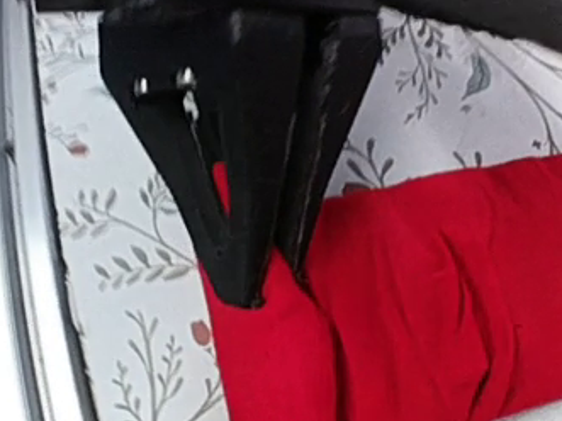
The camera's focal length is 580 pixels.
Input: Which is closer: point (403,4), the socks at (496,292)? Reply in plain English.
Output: Point (403,4), it seems.
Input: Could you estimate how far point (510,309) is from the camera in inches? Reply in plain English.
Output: 6.3 inches or so.
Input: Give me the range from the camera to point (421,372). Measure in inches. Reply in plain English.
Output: Estimated at 5.8 inches.
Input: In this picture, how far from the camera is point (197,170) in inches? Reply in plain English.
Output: Around 6.2 inches.
